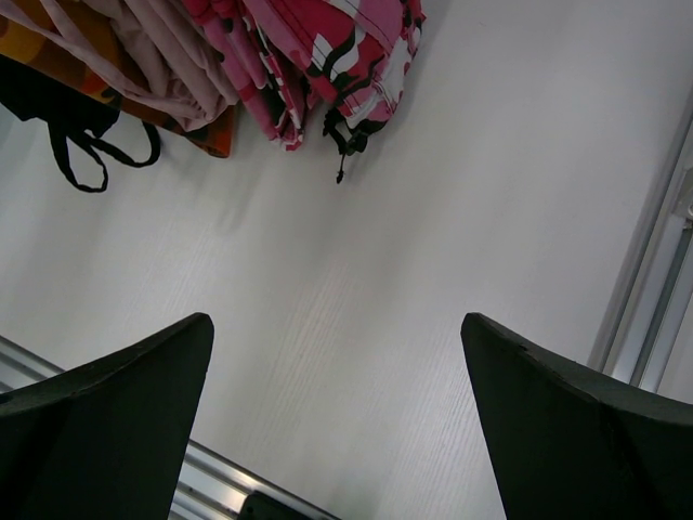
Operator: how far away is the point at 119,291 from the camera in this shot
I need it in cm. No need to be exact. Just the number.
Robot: 48
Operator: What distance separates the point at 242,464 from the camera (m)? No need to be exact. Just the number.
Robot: 0.44
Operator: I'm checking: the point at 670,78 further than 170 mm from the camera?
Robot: Yes.
